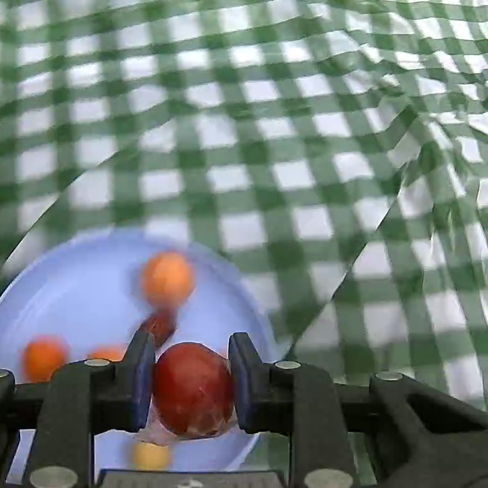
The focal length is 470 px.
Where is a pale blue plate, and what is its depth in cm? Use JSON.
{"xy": [80, 293], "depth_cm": 33.4}
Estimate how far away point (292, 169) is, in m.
0.420
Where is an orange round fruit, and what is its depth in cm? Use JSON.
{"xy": [168, 279], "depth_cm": 31.7}
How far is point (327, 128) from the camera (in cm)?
45.1
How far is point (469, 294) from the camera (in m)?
0.341
